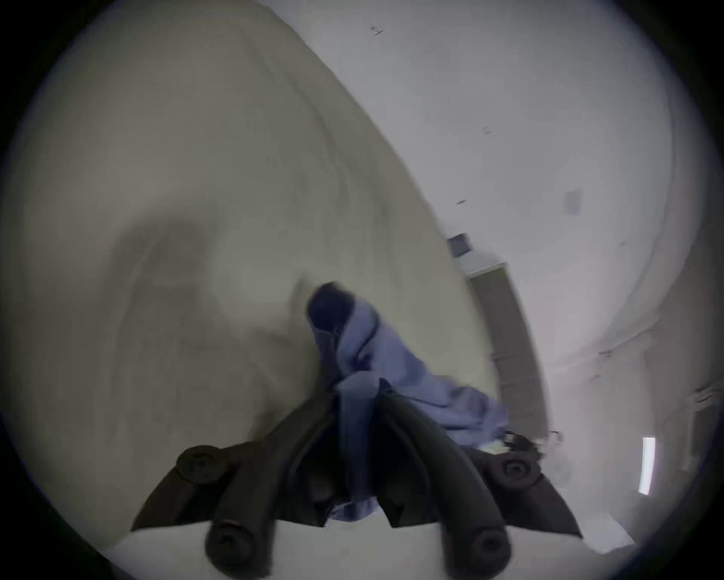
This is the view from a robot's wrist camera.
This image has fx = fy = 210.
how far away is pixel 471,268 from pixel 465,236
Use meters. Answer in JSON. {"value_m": 0.314}
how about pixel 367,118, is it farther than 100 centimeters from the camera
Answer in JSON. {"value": false}
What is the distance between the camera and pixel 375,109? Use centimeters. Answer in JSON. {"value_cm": 71.2}
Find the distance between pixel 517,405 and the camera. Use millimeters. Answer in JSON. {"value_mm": 804}
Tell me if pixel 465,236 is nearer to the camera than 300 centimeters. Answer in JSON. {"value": true}
